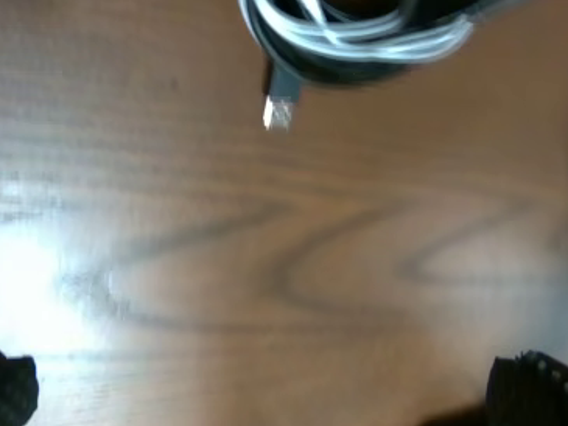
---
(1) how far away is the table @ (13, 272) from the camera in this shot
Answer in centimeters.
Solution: 20.5 centimeters
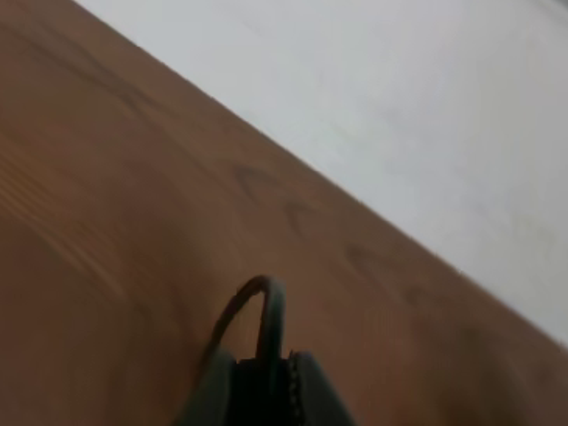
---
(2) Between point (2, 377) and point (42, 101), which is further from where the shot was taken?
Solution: point (42, 101)
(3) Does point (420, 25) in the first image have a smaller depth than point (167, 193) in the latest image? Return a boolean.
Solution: true
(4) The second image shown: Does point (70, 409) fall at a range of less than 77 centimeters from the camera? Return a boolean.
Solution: true
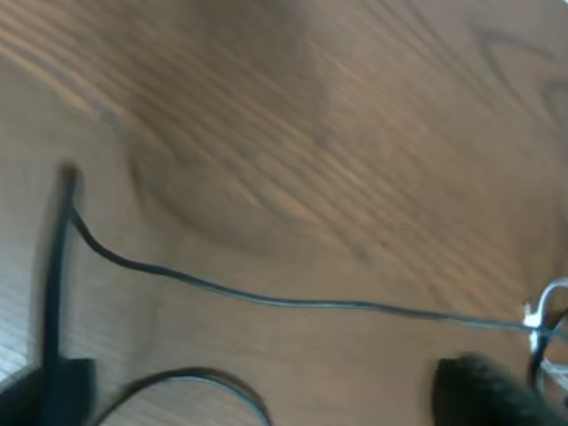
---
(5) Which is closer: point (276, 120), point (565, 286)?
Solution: point (276, 120)
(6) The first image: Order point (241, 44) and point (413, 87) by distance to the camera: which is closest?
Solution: point (241, 44)
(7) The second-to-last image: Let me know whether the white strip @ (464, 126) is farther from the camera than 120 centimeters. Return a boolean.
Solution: false
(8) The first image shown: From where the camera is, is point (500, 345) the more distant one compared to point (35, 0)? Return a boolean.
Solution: true
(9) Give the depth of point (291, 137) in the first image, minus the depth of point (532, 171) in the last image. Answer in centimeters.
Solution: -26.0 centimeters
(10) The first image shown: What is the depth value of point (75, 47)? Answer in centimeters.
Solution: 18.0 centimeters
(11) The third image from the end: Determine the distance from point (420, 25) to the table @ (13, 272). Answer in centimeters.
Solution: 20.4 centimeters
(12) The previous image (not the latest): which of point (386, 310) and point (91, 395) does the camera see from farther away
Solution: point (386, 310)
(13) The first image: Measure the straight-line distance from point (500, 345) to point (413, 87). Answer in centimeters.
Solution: 25.4 centimeters
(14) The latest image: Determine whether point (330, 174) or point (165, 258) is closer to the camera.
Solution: point (165, 258)
